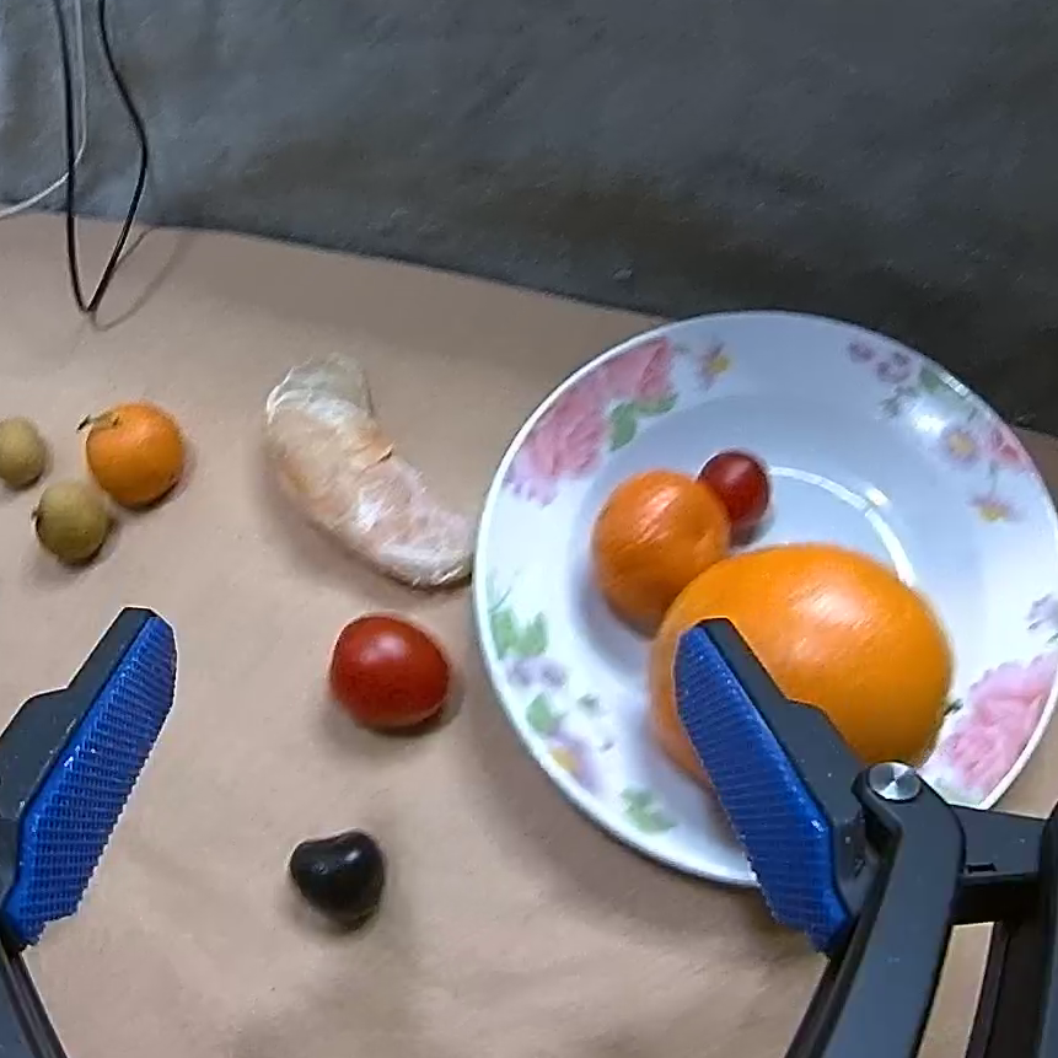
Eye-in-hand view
If this photo were printed on thin paper and viewed from the front, which side would the mandarin at (133, 454) be on, left or right?
(A) right
(B) left
Answer: B
Is the mandarin at (133, 454)'s center x pixel coordinate greater than the dark fruit at (336, 876)'s?
(A) yes
(B) no
Answer: B
